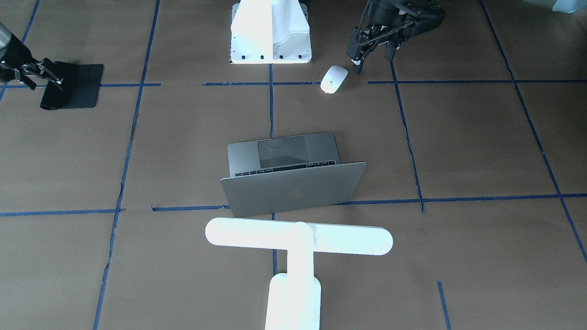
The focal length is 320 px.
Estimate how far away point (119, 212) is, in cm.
81.4
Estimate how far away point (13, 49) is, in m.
0.76
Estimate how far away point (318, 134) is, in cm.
92.0
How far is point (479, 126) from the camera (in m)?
0.97
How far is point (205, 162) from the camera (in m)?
0.88
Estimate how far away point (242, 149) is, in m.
0.89
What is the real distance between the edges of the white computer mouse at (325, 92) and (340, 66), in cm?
10.9
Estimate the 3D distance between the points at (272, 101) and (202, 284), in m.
0.55
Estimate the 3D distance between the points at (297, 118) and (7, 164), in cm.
79.8
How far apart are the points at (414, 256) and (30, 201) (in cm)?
98.9
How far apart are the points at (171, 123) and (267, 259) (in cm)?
47.9
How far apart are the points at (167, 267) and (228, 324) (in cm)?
19.7
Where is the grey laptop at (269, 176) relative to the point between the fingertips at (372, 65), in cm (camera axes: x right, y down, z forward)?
-22.3, 24.4, -5.3
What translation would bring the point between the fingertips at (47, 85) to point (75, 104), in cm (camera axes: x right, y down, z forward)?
5.3, 4.5, 3.9
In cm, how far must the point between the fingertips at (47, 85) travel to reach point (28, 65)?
9.5
